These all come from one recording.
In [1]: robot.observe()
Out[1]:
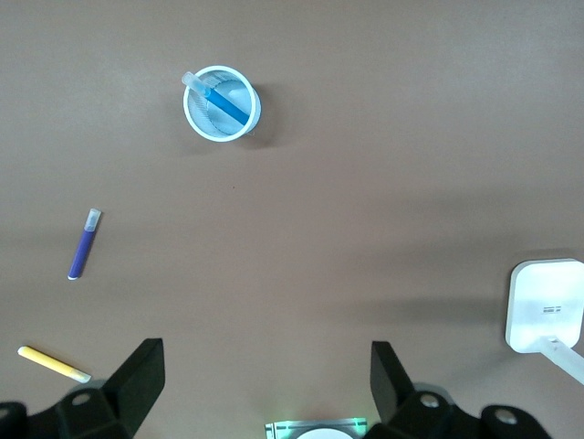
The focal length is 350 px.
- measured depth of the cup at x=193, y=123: 44.9 centimetres
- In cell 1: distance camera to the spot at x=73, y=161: 55.2 centimetres
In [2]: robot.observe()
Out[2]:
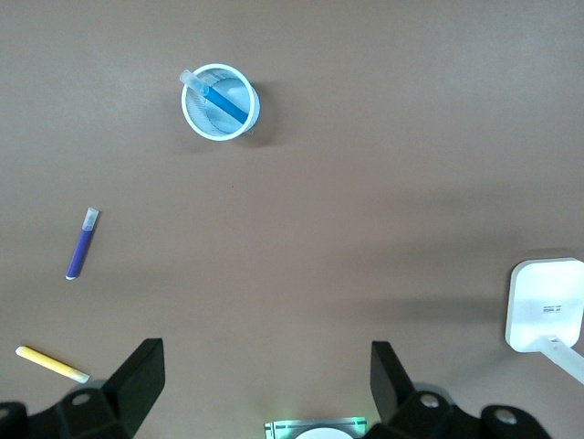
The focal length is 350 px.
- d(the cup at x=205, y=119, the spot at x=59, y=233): 31.6 centimetres
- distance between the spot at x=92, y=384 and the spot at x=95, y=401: 68.0 centimetres
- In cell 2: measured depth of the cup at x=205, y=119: 50.4 centimetres
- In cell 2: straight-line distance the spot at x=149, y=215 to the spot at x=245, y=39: 30.7 centimetres
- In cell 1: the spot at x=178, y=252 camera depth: 58.8 centimetres
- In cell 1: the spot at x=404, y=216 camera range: 56.7 centimetres
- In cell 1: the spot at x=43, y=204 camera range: 57.0 centimetres
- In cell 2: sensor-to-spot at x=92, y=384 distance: 65.3 centimetres
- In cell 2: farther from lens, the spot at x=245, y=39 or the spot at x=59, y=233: The spot at x=59, y=233
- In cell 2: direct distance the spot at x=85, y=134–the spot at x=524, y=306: 75.5 centimetres
